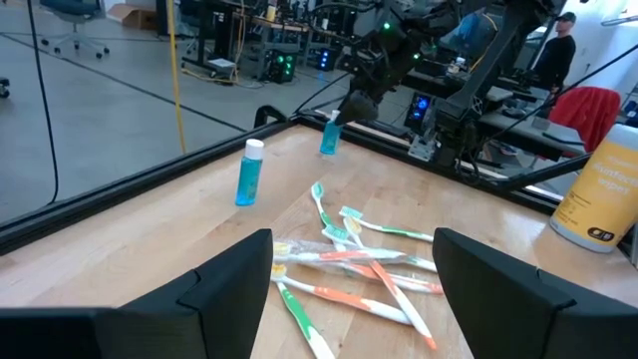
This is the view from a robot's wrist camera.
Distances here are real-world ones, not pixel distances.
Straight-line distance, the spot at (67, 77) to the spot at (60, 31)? Around 1.75 m
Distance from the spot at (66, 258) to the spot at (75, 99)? Around 3.18 m
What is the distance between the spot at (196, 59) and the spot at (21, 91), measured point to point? Around 2.46 m
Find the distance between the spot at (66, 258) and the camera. Around 0.30 m
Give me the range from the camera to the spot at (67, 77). Around 3.14 m
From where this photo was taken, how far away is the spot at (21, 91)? Around 2.62 m
